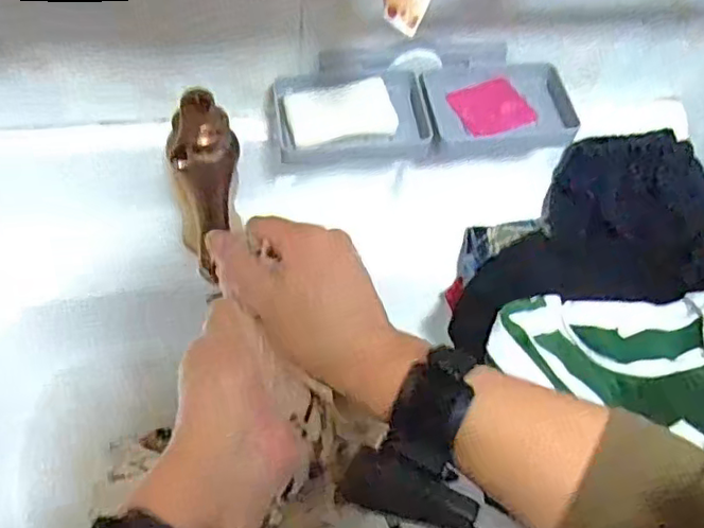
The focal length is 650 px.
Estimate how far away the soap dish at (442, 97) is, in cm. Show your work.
Edge pixels: (266, 113), (568, 93)
Actual size ≈ 26.7 cm
Size in pixels = √((568 − 266)² + (113 − 93)²) = 303 px
Depth = focal length × actual size / size in pixels = 650 × 26.7 / 303 = 57.3 cm
